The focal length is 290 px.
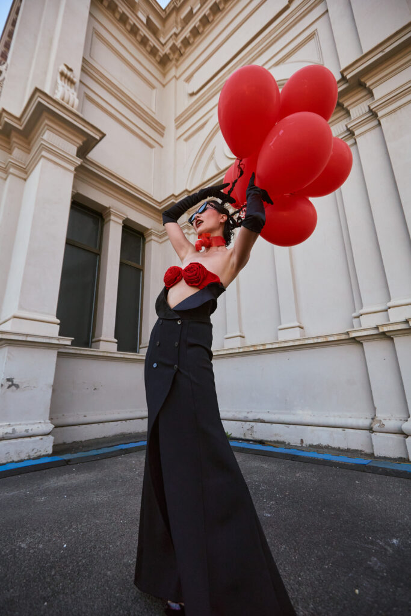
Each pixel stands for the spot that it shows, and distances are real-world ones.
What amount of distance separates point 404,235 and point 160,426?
12.7 ft

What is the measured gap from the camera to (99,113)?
6.27m

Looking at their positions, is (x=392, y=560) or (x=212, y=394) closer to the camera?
(x=212, y=394)

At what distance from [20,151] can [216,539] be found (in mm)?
5995

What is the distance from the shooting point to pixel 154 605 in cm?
117

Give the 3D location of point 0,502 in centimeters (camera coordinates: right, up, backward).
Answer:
(-157, -149, -225)

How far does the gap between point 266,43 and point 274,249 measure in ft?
14.9

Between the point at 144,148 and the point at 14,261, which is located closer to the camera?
the point at 14,261

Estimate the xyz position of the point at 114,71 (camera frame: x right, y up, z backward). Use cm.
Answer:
(-215, 557, -688)

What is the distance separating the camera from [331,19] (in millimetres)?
4957

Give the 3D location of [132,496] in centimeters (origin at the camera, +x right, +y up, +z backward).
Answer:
(-58, -148, -229)

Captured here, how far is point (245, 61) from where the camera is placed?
6332 millimetres

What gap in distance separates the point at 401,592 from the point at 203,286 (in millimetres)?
1515

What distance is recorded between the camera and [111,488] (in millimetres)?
2477

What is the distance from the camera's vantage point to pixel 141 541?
1188 mm

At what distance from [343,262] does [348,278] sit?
244mm

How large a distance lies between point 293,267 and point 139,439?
3602 mm

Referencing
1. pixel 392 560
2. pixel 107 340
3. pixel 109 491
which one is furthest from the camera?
pixel 107 340

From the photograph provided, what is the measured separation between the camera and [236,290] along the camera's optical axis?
5.39 meters

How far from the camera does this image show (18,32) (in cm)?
539

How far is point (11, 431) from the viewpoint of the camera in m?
3.35

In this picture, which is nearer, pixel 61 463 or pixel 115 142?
pixel 61 463

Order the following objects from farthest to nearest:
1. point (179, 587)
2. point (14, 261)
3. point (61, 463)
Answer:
point (14, 261) → point (61, 463) → point (179, 587)
